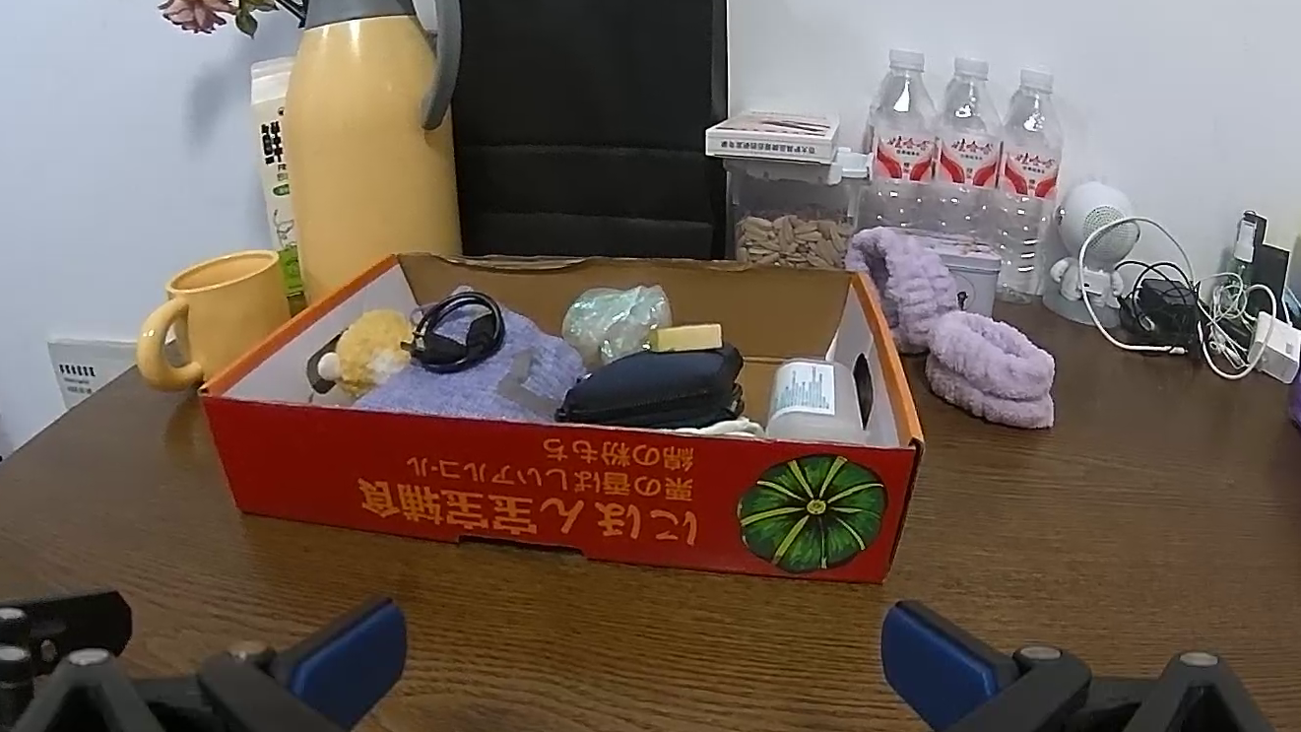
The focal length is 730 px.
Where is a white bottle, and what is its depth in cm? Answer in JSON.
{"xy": [813, 402], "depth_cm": 30.3}
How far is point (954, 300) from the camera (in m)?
0.494
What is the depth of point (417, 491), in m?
0.311
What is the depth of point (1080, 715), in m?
0.074
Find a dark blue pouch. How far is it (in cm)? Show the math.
Pixel: (661, 392)
Edges: (567, 392), (739, 385)
Size in the image = sqrt((739 - 567)^2 + (392 - 385)^2) = 172 px
Physical size: about 7.3 cm
Depth = focal length * physical size / size in the image = 730 * 7.3 / 172 = 31.0 cm
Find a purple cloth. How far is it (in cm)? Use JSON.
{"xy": [469, 377], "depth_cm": 35.9}
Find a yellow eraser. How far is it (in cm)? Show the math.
Pixel: (690, 340)
Edges: (649, 340), (722, 335)
Size in the image = sqrt((722 - 649)^2 + (340 - 335)^2) = 73 px
Physical size: about 3.5 cm
Depth = focal length * physical size / size in the image = 730 * 3.5 / 73 = 35.0 cm
